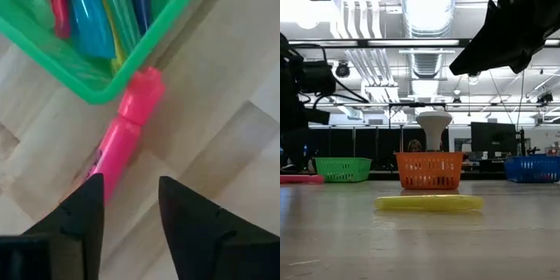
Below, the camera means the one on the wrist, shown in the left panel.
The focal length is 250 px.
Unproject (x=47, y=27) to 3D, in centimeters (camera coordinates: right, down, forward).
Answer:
(-4.9, -5.9, 12.8)

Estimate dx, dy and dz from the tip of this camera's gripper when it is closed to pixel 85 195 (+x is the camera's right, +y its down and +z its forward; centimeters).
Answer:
(-1.5, -0.2, -2.9)

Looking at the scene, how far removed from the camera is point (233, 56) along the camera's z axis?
129 mm

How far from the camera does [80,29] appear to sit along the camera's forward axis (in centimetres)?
12.5

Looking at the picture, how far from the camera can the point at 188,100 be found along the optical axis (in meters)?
0.132

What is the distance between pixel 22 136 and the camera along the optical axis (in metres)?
0.145

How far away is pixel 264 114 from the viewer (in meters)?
0.128

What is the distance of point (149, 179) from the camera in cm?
13.6

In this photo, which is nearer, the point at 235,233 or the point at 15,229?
the point at 235,233

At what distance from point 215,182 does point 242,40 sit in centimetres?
7.1

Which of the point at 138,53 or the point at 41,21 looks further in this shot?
the point at 41,21

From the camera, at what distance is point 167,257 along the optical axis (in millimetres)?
137

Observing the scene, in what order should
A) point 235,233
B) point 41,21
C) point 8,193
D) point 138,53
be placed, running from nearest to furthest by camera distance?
1. point 235,233
2. point 138,53
3. point 41,21
4. point 8,193

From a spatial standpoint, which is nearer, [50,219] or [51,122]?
[50,219]

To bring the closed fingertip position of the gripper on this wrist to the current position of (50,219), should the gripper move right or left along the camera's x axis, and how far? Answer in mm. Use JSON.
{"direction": "left", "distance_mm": 21}

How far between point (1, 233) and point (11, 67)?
104 millimetres

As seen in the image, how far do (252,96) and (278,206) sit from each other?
0.180 ft

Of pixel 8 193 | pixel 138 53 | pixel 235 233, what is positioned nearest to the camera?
pixel 235 233

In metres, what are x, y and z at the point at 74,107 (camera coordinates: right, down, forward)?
(-0.037, -0.018, 0.140)

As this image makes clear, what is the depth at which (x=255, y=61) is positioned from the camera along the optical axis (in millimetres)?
128

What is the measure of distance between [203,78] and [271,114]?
0.036 m

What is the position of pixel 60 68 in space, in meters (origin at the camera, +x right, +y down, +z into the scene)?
(-0.026, -0.024, 0.080)

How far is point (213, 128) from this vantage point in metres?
0.131

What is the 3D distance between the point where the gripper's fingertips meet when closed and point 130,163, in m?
0.029

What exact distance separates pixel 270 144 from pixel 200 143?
0.032 meters

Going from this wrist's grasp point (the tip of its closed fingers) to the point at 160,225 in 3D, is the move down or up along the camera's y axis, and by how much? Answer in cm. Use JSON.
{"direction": "down", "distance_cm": 2.6}

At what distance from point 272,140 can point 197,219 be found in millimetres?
78
